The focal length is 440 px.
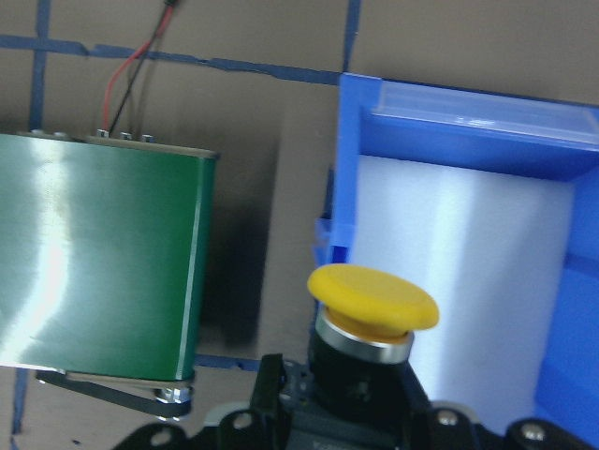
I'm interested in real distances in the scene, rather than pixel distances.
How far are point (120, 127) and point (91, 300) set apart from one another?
0.457ft

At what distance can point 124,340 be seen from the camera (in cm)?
29.0

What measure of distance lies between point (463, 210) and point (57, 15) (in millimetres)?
344

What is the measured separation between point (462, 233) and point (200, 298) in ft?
0.641

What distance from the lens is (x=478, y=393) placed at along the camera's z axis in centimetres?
33.6

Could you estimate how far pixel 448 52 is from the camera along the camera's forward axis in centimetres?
34.1

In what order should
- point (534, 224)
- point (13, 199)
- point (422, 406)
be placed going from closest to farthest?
1. point (422, 406)
2. point (13, 199)
3. point (534, 224)

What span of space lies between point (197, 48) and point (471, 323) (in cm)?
29.9

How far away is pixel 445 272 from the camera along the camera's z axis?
326 mm

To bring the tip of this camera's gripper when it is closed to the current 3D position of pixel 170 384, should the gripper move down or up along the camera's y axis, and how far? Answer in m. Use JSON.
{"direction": "down", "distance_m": 0.049}

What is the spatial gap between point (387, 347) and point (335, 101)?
25.3 centimetres

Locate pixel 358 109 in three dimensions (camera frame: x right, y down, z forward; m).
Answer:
(0.036, -0.073, 0.274)

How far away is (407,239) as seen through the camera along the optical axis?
32.4 cm

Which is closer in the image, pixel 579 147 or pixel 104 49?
pixel 579 147

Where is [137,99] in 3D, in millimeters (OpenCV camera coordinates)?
(-129, -98, 342)

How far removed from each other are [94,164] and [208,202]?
0.075 m

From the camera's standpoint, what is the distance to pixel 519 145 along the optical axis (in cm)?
28.9

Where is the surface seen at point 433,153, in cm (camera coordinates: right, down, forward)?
(9.3, -5.1, 30.7)

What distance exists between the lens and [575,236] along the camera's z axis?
1.038ft

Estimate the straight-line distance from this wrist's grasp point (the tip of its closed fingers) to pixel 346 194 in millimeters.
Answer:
99

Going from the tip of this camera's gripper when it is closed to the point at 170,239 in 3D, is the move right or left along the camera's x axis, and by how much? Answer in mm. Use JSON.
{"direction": "left", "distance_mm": 97}

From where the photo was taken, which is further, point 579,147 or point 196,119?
point 196,119

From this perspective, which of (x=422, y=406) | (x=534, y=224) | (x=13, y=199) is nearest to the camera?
(x=422, y=406)

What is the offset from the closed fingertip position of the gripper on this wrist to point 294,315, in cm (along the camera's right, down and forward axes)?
(-1.8, 1.7, 20.1)

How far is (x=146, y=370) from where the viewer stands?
291 mm

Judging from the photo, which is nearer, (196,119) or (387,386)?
(387,386)

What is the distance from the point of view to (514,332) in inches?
13.05
